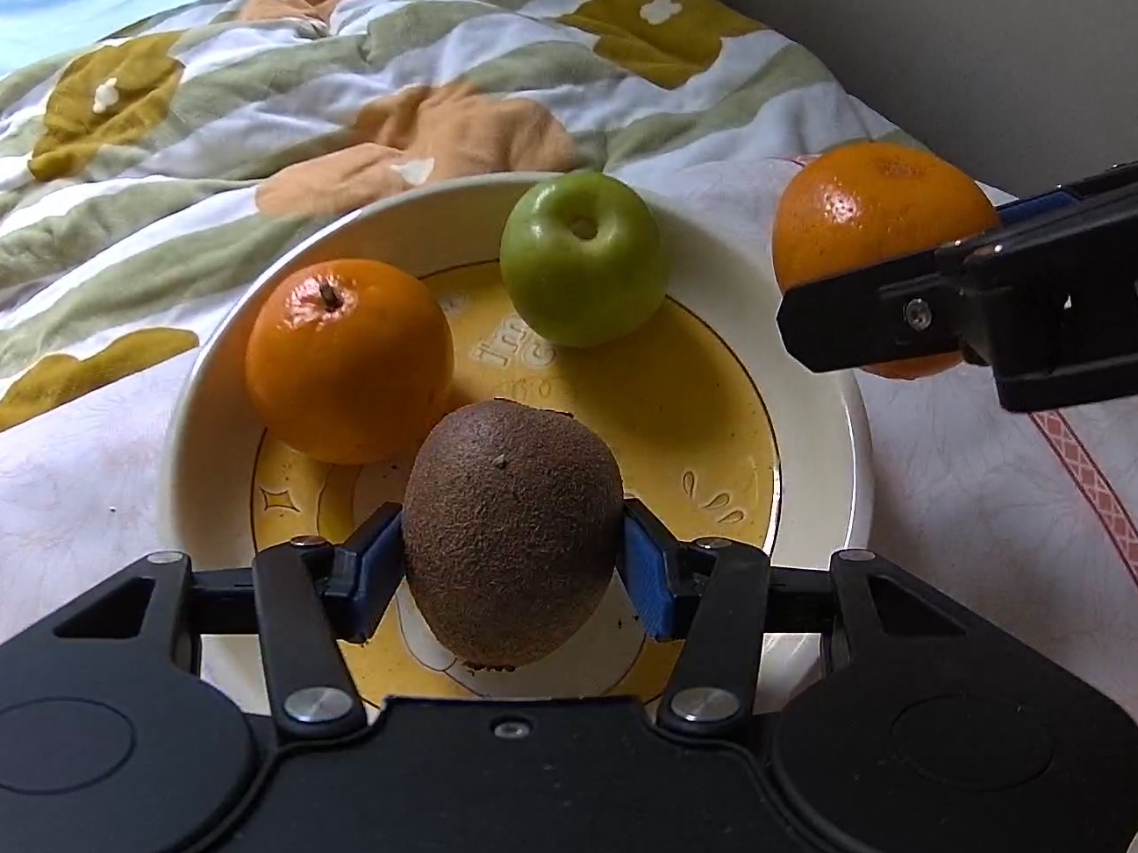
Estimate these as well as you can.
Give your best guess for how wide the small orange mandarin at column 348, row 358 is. Approx. 6.0 cm.
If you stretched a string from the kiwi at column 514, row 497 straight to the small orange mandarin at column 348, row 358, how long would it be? Approx. 6.5 cm.
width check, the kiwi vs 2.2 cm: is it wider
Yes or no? Yes.
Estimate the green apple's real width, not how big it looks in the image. Approx. 4.9 cm.
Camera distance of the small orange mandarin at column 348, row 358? Approx. 16.6 cm.
